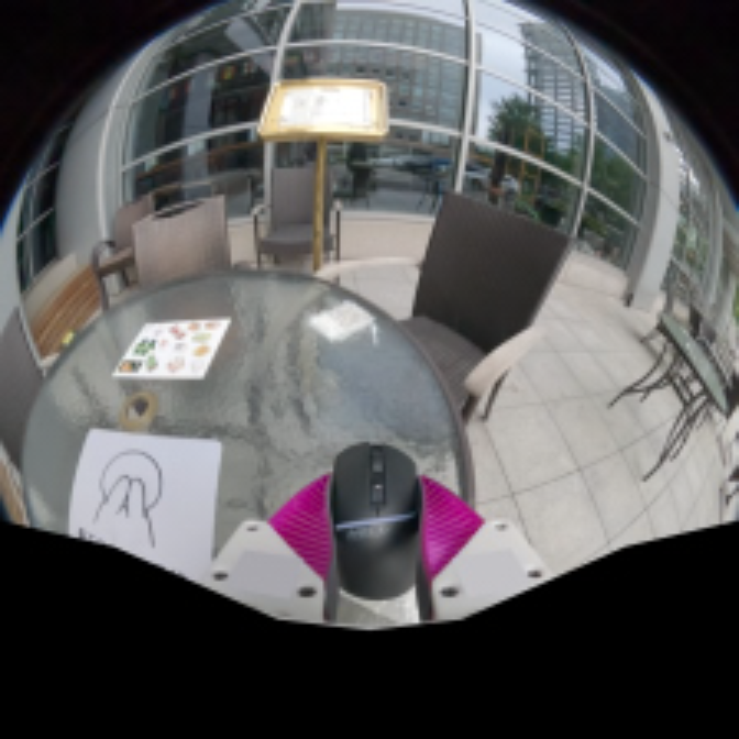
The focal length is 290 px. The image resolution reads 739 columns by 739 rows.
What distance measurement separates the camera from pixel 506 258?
855 millimetres

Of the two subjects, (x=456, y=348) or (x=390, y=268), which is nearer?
(x=456, y=348)

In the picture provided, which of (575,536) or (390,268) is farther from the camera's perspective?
(390,268)

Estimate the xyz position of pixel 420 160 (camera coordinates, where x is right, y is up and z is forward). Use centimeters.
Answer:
(50.8, 210.5, 231.5)

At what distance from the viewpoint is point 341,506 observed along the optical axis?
0.121 metres

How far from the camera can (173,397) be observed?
0.342 meters

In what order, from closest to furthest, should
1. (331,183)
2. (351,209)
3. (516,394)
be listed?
(516,394)
(331,183)
(351,209)

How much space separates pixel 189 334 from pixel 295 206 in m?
2.075

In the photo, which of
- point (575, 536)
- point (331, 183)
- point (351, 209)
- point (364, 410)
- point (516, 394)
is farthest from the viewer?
point (351, 209)

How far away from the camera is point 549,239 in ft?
2.378

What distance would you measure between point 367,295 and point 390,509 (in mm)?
2152

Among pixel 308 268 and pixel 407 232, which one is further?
pixel 407 232

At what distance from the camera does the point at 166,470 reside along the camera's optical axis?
10.25 inches

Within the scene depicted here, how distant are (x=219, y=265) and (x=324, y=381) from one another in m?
1.104

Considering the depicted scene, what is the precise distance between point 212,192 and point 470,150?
2.702 metres

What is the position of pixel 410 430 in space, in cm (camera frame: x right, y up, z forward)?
(4.9, -7.6, 34.5)

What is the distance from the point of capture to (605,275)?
2985 millimetres

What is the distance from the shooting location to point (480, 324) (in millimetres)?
1007

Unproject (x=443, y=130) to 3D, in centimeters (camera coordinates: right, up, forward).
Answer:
(70.1, 227.3, 195.5)

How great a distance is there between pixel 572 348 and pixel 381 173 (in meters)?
2.416

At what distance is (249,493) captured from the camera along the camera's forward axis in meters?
0.263

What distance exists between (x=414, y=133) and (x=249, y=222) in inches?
73.17

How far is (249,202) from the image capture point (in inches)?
94.77
